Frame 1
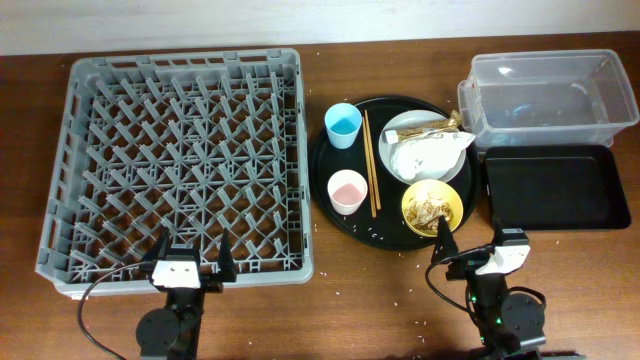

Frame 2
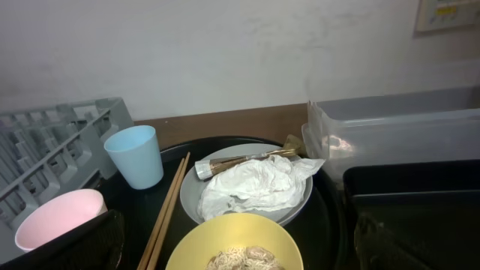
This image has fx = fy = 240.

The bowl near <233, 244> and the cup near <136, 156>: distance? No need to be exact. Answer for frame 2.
About 20 cm

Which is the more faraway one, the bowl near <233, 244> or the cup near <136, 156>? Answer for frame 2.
The cup

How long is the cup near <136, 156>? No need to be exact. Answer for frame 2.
About 10 cm

